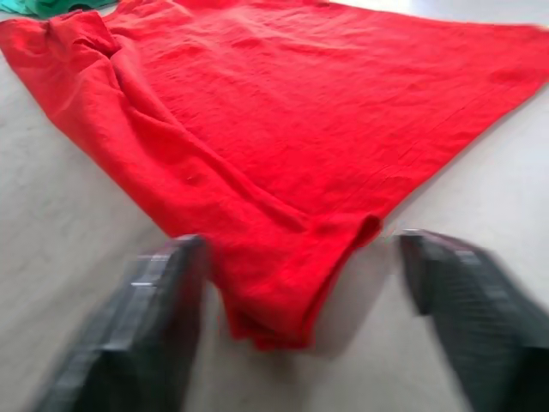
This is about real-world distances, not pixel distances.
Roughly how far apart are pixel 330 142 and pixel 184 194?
71 mm

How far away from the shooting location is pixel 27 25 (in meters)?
0.28

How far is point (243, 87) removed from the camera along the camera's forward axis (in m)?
0.21

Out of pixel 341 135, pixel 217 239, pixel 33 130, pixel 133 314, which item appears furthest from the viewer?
pixel 33 130

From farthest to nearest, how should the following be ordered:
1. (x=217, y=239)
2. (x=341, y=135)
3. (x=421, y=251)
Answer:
1. (x=341, y=135)
2. (x=217, y=239)
3. (x=421, y=251)

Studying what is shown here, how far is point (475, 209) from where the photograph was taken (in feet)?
0.40

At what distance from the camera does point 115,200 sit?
0.496ft

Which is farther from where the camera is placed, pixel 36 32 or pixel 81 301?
pixel 36 32

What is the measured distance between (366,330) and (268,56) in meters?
0.21

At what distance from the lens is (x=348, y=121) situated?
17.0 centimetres

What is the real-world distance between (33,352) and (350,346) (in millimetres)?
97

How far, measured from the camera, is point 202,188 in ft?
0.44

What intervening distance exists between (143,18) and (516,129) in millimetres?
340

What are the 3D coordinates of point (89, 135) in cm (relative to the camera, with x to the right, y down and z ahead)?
(-9.3, -3.5, 16.7)

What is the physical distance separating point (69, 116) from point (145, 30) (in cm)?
16.9

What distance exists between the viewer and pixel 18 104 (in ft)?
0.80

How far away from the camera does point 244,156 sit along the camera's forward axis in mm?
157

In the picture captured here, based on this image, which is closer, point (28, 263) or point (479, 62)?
point (28, 263)

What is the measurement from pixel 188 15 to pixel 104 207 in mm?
255

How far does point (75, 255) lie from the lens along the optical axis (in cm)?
13.1

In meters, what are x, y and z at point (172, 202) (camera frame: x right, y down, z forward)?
(-0.039, -0.001, 0.128)

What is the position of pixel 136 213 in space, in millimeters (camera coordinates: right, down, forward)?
(-58, 3, 142)

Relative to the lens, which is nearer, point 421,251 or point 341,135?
point 421,251
